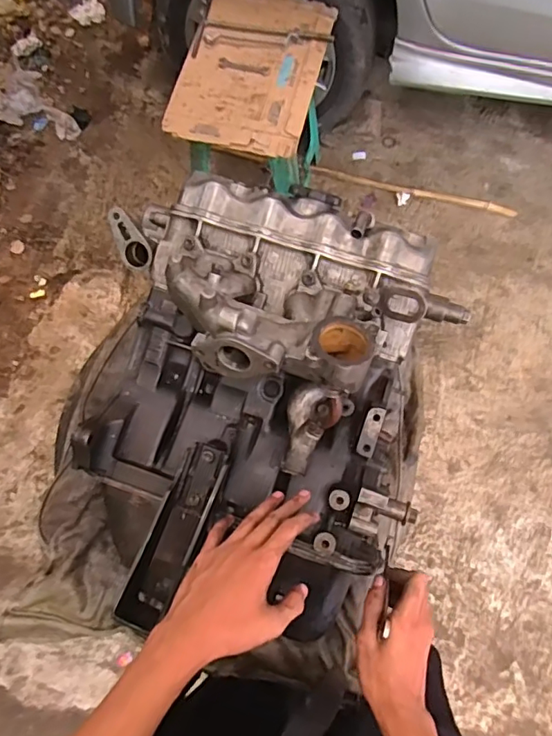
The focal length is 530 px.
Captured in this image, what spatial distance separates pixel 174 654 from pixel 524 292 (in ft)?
4.407

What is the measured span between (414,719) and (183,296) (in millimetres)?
453

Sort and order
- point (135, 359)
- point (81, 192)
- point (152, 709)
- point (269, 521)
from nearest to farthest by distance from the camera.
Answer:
1. point (152, 709)
2. point (269, 521)
3. point (135, 359)
4. point (81, 192)

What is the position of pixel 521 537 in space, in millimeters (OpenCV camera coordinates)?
(580, 401, 1248)

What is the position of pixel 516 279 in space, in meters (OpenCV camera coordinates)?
(0.659, -0.244, 1.449)

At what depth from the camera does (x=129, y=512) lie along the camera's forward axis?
0.619 m

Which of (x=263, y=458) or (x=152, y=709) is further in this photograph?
(x=263, y=458)

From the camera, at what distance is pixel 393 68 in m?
1.272

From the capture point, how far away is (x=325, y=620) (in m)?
0.608

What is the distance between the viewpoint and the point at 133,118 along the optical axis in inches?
63.67

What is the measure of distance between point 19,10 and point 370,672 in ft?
6.675

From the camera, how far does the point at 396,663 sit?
0.483m

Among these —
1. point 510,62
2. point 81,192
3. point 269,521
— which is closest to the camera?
point 269,521

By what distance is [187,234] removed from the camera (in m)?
0.627

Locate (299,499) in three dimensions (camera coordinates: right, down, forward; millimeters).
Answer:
(23, 134, 536)

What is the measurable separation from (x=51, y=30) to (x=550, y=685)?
2255 millimetres

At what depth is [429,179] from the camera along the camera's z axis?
155.0 centimetres

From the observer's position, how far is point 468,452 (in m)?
1.320

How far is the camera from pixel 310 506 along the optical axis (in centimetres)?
58.7

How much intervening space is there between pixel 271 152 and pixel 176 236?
53.8 cm

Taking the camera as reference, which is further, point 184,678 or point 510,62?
point 510,62

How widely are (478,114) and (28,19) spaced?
1.437 meters

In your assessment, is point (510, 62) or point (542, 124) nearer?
point (510, 62)
